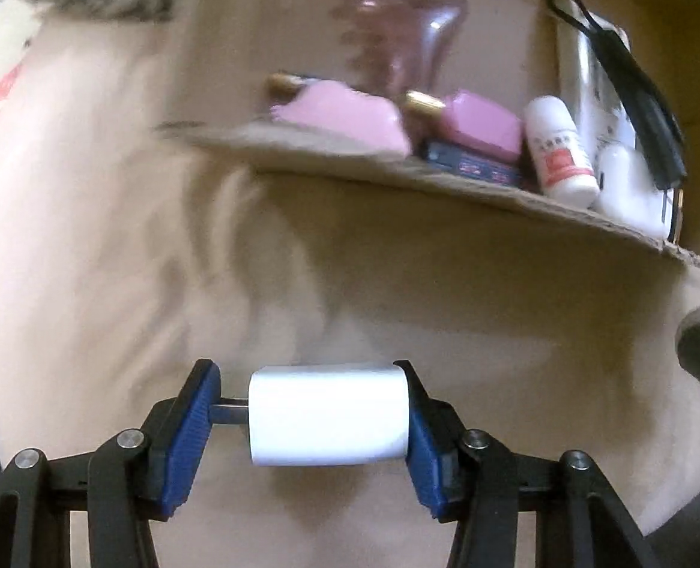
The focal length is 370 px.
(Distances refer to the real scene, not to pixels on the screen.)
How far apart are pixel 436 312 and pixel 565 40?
175 millimetres

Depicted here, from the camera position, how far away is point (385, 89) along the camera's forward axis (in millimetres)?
150

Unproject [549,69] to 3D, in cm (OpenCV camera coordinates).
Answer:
(11.3, -11.3, 15.6)

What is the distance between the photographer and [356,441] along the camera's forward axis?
88mm

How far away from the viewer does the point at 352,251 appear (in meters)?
0.142

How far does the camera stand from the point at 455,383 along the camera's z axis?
14.1 centimetres

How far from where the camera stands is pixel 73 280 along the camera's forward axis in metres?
0.126

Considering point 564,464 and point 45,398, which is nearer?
point 564,464

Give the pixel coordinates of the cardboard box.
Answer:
(427, 186)

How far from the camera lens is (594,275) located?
0.515 ft

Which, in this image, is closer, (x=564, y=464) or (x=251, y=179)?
(x=564, y=464)

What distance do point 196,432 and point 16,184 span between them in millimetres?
167

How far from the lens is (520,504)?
6.7 cm

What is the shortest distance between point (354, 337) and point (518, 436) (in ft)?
0.291

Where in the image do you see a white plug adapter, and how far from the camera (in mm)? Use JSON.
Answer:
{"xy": [328, 417], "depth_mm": 89}

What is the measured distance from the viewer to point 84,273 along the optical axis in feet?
0.418

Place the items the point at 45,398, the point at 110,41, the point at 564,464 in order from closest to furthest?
1. the point at 564,464
2. the point at 45,398
3. the point at 110,41

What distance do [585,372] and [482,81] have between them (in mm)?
149

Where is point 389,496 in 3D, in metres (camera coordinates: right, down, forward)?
(0.020, 0.092, 0.141)
